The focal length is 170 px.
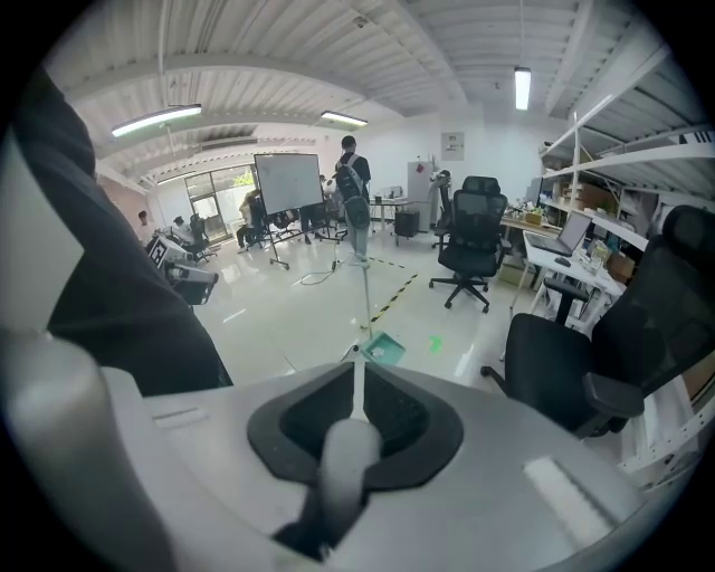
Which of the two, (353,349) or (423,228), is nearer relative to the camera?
(353,349)

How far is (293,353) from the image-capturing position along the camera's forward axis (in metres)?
1.19

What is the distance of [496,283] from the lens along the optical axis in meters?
1.71

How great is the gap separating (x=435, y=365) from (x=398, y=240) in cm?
237.2

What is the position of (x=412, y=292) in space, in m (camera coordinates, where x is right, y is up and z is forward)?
(0.558, -0.103, 1.746)

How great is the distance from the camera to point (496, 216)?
1267 mm

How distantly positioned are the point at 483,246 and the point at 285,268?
265.6 centimetres

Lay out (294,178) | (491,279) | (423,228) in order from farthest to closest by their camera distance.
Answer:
(423,228) > (294,178) > (491,279)

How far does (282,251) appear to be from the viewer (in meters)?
3.31

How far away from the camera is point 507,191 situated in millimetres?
2343

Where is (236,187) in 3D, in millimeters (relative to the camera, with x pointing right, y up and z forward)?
(-4594, 3538, 4926)

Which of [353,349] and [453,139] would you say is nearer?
[353,349]

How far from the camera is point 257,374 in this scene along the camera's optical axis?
103.2 cm

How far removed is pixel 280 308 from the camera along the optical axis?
168.0cm

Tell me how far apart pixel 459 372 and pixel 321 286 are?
164.2 cm

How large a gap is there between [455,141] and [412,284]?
10.757 feet

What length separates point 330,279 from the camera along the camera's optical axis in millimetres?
2116

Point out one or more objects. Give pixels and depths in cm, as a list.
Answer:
- thin pale broom handle (368,299): 98.9 cm
- dustpan (384,349): 117.1 cm
